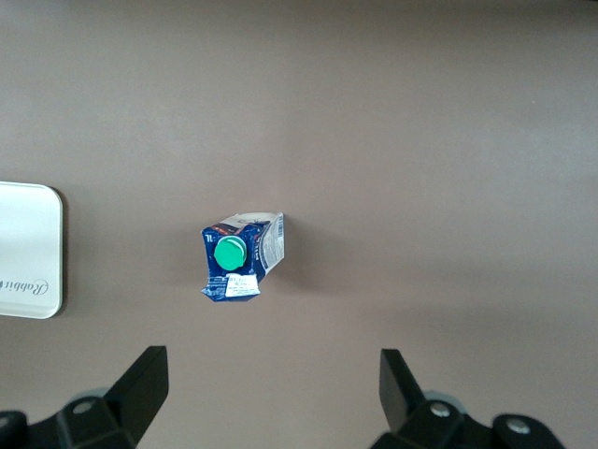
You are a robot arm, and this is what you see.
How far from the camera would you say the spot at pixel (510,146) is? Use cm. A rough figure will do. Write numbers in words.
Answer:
fifty-two centimetres
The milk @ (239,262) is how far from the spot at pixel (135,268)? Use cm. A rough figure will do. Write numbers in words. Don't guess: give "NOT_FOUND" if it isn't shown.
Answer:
thirty centimetres
